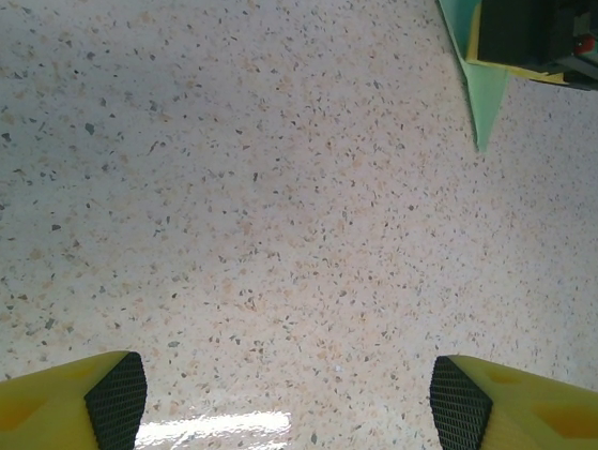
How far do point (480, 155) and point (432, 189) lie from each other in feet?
0.187

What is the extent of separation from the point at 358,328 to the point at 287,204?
7.9 cm

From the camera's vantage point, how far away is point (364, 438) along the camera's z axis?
22.6 cm

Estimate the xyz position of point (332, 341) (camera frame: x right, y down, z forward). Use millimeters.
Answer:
(17, 60, 217)

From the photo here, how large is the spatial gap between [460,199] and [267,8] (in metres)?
0.169

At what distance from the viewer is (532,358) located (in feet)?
1.037

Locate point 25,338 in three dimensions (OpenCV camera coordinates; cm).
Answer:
(-9.8, 4.0, 14.4)

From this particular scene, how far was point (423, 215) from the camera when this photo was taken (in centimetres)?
25.8

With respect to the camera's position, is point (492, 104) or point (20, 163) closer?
point (20, 163)

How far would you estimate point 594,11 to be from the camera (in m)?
0.190

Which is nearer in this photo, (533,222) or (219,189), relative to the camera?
(219,189)

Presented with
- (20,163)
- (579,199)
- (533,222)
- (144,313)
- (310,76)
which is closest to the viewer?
(20,163)

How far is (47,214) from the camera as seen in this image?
0.149m

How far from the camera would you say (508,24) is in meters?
0.234

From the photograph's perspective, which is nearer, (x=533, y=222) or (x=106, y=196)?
(x=106, y=196)

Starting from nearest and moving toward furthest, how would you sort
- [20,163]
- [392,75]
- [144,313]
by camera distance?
1. [20,163]
2. [144,313]
3. [392,75]

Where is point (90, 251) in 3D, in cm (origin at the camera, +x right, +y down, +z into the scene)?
(-8.0, 1.0, 15.6)

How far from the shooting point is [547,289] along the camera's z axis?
1.085 feet

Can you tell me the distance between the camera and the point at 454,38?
0.905ft

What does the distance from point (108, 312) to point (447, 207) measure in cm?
20.8

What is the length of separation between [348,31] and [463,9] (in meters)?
0.102

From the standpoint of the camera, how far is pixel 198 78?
182mm

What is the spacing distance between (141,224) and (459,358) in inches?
5.09
